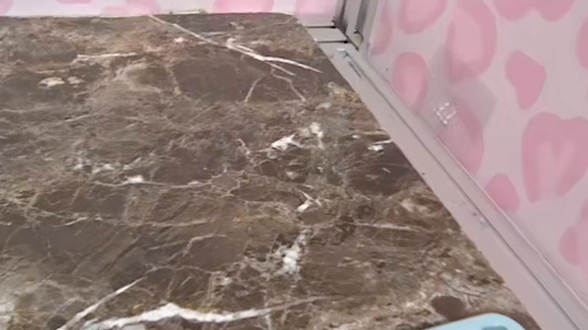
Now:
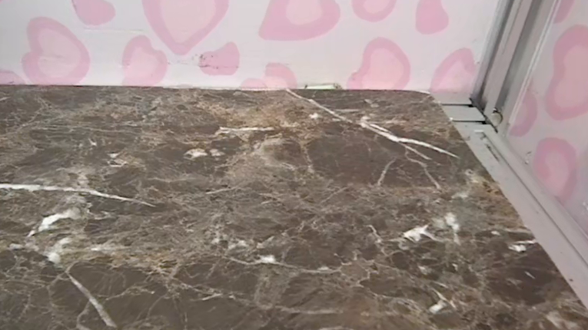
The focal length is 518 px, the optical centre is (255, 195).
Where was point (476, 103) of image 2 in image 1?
[338, 24]
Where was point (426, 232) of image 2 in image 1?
[292, 141]
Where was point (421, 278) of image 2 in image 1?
[289, 182]
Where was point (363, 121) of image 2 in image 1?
[229, 43]
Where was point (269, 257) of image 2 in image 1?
[137, 177]
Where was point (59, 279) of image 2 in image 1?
out of view
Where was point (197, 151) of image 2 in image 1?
[53, 80]
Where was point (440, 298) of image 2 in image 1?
[306, 198]
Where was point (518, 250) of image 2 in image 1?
[376, 150]
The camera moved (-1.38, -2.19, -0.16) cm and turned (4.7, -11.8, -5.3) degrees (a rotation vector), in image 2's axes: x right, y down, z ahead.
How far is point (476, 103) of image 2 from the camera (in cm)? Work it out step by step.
Match in image 1: (338, 24)
Lens distortion: small, but non-square pixels can throw off triangulation
Depth ≈ 52.4 cm
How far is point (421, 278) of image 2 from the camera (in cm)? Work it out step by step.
Match in image 1: (289, 182)
Lens distortion: small, but non-square pixels can throw off triangulation
Depth ≈ 29.5 cm
